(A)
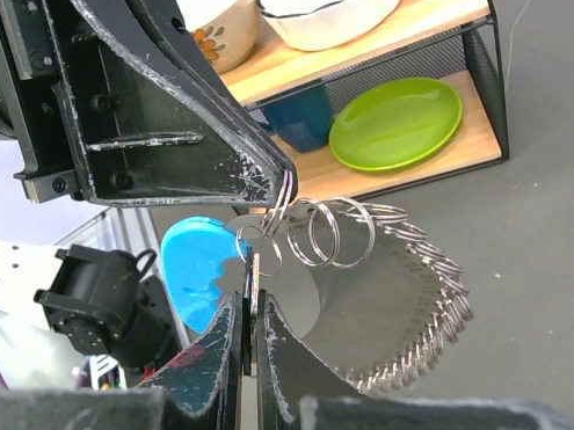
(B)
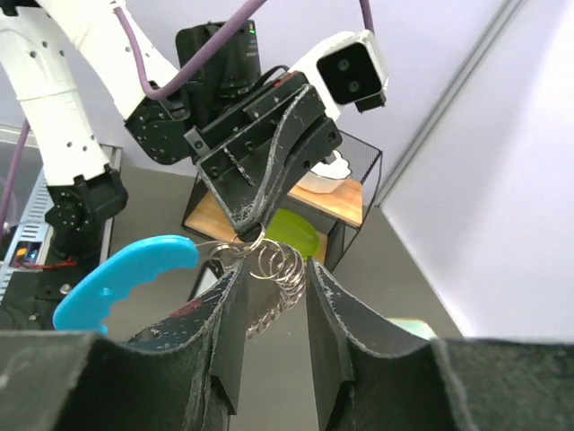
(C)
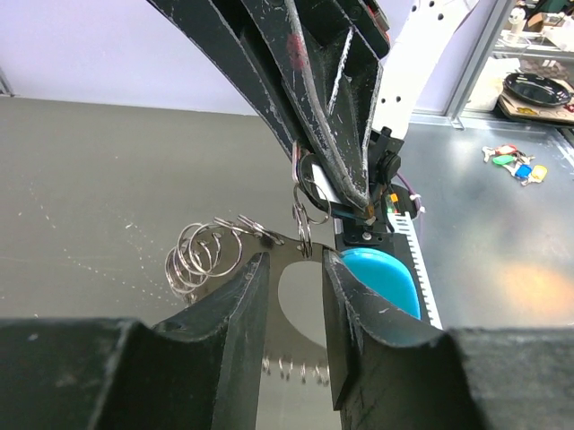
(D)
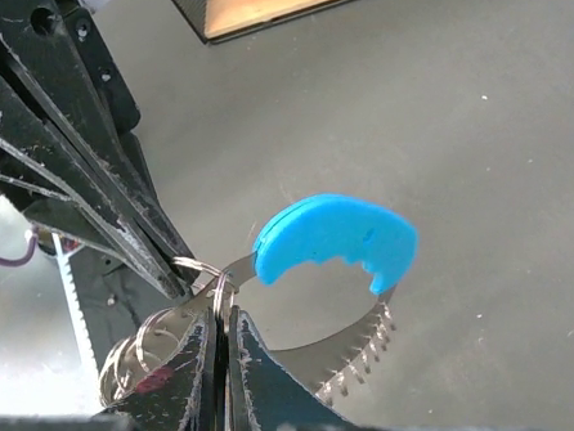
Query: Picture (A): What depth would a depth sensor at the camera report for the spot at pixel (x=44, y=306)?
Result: About 37.8 centimeters.
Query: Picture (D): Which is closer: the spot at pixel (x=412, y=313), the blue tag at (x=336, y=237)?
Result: The blue tag at (x=336, y=237).
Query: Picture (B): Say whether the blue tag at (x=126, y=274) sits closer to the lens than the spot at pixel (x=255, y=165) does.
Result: Yes.
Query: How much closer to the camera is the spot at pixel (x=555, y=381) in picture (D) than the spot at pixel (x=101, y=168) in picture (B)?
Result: 13.4 centimeters.
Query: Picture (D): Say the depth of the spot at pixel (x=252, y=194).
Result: About 45.4 centimeters.
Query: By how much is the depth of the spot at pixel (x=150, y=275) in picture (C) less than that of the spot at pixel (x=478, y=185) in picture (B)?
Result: 33.3 centimeters.
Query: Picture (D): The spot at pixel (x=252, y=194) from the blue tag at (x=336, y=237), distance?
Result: About 28.2 centimeters.
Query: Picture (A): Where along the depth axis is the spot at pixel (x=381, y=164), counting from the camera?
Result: About 50.7 centimeters.
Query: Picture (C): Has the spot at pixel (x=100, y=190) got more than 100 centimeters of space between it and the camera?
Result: No.
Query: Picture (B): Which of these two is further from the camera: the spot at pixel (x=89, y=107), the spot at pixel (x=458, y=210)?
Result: The spot at pixel (x=458, y=210).
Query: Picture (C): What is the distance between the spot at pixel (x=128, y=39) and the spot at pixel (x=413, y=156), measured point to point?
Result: About 61.6 centimeters.
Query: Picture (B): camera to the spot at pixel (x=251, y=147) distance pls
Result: About 24.7 centimeters.
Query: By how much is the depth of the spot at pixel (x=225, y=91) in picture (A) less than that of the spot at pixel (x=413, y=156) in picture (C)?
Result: 52.9 centimeters.
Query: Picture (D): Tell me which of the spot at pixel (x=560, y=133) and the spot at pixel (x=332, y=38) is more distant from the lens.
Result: The spot at pixel (x=332, y=38).
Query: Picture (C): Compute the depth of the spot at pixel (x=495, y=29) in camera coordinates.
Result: About 66.7 centimeters.
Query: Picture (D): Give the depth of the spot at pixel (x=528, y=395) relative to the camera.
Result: About 32.6 centimeters.
